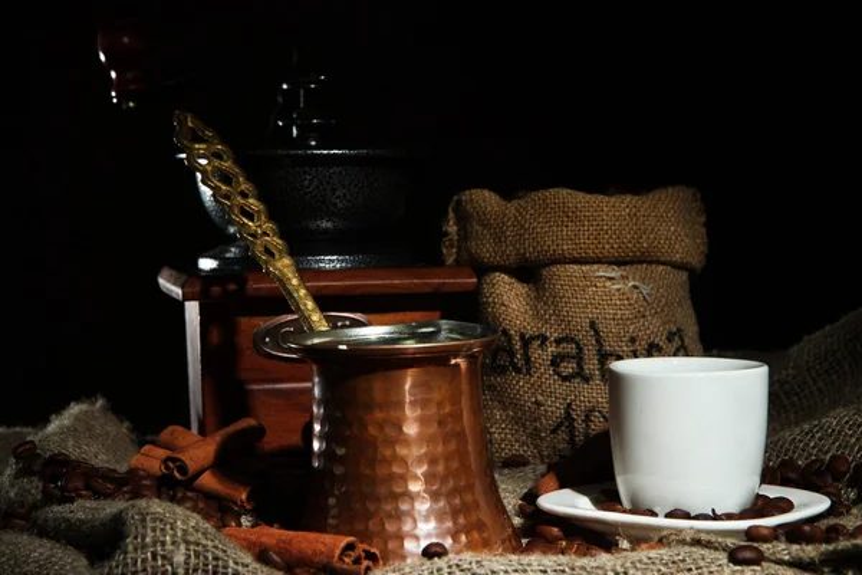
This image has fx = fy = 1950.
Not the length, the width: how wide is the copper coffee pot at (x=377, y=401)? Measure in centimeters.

Around 8.3 cm, I'd say.

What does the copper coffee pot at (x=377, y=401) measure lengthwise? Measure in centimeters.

It measures roughly 20.9 cm.

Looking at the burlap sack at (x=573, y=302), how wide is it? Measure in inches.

My estimate is 5.4 in.

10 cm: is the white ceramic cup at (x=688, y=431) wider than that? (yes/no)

No

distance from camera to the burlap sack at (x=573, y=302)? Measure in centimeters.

Estimated at 94.8 cm.

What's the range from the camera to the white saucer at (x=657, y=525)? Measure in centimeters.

Depth: 75.9 cm.

